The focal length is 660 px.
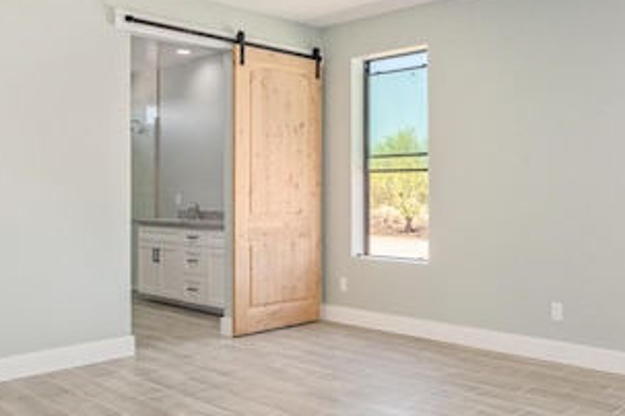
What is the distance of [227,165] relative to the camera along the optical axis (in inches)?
232

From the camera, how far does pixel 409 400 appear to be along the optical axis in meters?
3.89

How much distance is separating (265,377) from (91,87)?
2440mm

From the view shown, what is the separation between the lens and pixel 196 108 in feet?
26.3

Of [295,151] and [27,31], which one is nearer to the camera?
[27,31]

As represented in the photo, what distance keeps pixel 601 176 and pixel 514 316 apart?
1.28 m

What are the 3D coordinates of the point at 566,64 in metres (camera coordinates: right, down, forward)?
(1.82, -1.03, 4.43)

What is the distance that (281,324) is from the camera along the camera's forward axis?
611cm

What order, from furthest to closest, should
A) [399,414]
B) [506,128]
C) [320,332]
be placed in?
[320,332], [506,128], [399,414]

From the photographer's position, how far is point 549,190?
4564 millimetres

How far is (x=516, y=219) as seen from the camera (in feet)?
15.7

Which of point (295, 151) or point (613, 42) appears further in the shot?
point (295, 151)

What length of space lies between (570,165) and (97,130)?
3.44 m

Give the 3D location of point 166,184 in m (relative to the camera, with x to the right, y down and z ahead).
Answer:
(-1.71, -0.30, 8.53)

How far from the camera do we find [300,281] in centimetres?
625

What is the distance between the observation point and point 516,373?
169 inches

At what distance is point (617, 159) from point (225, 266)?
348cm

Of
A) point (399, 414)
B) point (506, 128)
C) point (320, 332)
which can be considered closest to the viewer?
point (399, 414)

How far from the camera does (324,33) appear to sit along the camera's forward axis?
6422mm

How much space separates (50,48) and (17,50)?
0.68 ft

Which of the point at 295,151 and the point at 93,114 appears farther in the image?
the point at 295,151

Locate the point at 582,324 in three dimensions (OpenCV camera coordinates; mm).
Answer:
(1892, 826, 4372)

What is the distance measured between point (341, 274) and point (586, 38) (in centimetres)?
313
